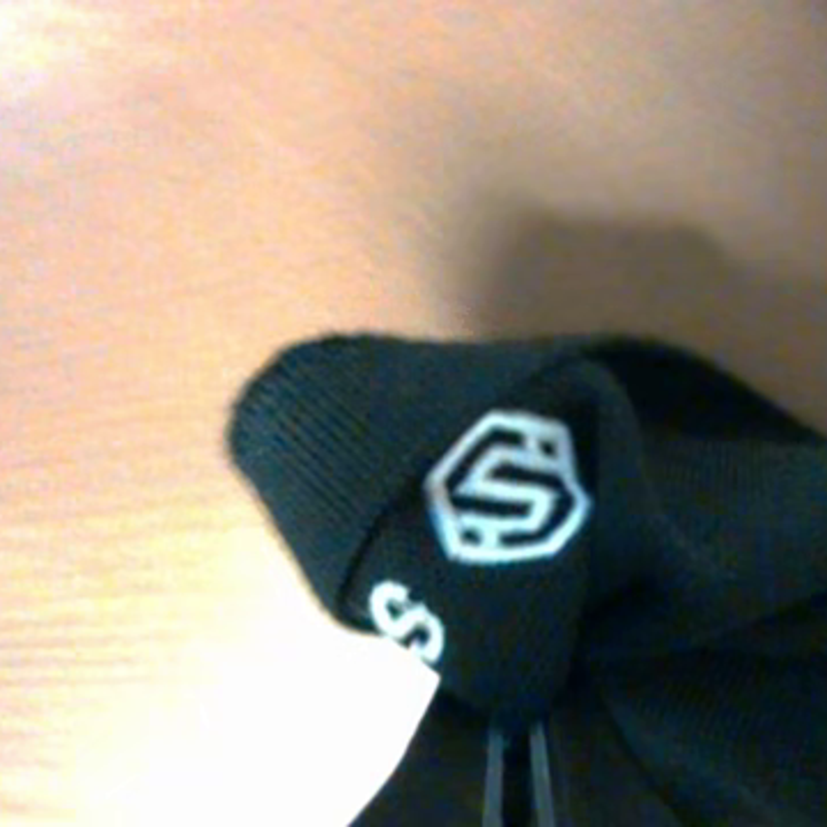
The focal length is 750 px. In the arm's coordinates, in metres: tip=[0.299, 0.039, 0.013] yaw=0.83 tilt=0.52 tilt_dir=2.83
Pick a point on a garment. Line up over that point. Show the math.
Garment: at (805, 630)
Spot straight below the gripper: (548, 632)
Error right in the picture ≈ 0.039 m
Error up in the picture ≈ 0.003 m
Picture right, in the arm's axes = (cos(yaw), sin(yaw)) = (cos(0.83), sin(0.83)) = (0.675, 0.738)
Picture up, in the arm's axes = (-sin(yaw), cos(yaw)) = (-0.738, 0.675)
Move = error right * picture right + error up * picture up = 0.039 * (0.675, 0.738) + 0.003 * (-0.738, 0.675) = (0.024, 0.031) m
Target = tip + move = (0.299, 0.039) + (0.024, 0.031) = (0.323, 0.070) m
Length of the move = sqrt(0.024^2 + 0.031^2) = 0.039 m
Lined up already (within 0.02 m)? 0.039 >= 0.02, so no
